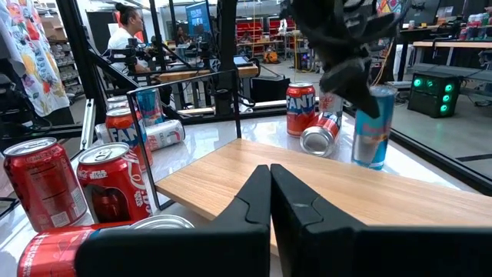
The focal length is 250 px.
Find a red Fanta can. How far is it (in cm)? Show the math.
Position in the image: (301, 93)
Endpoints: (287, 110), (314, 110)
Size in the image = 314 - 287 = 27 px
Actual size ≈ 6.4 cm
Depth = focal length * actual size / size in the image = 250 * 6.4 / 27 = 59.3 cm
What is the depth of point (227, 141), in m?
0.628
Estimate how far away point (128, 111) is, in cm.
47.4
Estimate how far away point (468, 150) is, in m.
2.070
